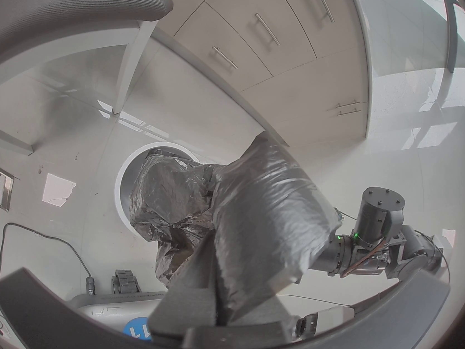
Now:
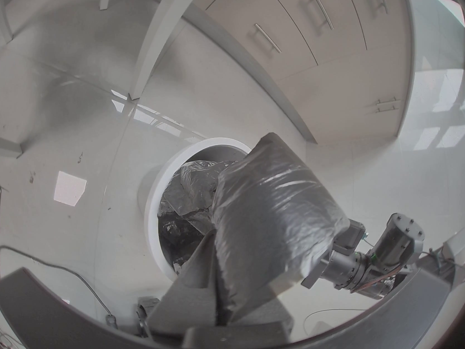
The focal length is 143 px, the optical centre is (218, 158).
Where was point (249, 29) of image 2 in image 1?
[210, 50]
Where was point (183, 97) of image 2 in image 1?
[154, 110]
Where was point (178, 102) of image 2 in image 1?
[151, 114]
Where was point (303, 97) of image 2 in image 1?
[265, 105]
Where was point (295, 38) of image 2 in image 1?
[249, 55]
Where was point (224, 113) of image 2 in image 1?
[190, 121]
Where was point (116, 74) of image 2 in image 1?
[103, 94]
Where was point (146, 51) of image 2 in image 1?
[120, 86]
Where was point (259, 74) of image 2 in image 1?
[226, 86]
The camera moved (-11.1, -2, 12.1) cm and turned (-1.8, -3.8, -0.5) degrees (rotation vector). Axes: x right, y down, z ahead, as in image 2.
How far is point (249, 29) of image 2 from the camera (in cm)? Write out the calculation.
Match in image 1: (210, 50)
Lens distortion: too large to triangulate
Estimated depth: about 41.2 cm
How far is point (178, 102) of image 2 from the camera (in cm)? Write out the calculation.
Match in image 1: (151, 114)
Lens distortion: too large to triangulate
Estimated depth: about 42.8 cm
